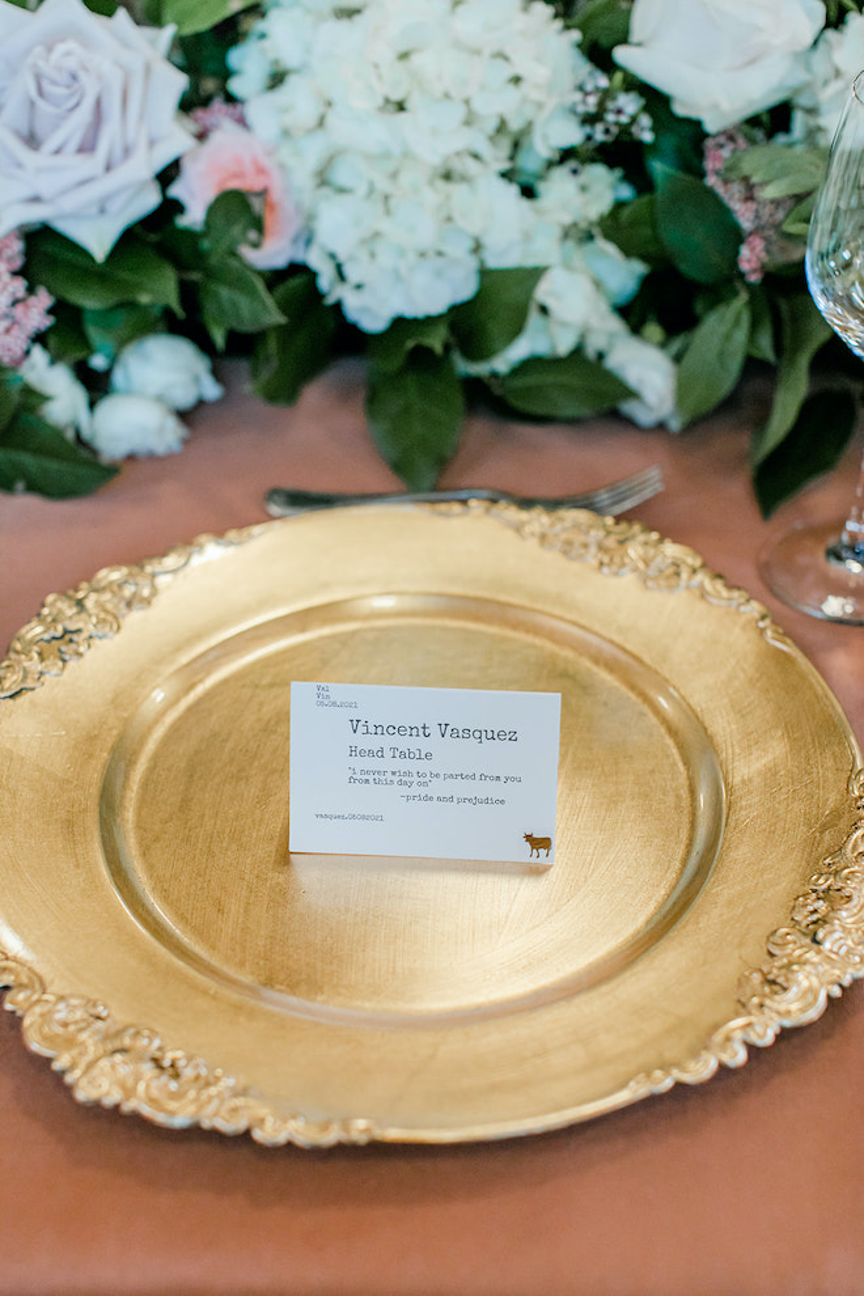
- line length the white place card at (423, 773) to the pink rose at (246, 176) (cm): 30.9
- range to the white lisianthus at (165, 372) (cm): 80.0
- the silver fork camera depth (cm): 76.1
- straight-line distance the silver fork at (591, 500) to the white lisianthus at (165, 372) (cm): 20.7
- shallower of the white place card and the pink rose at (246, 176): white place card
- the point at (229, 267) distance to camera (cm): 77.2
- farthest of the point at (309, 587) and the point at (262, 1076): point at (309, 587)
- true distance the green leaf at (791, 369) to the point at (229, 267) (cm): 25.4
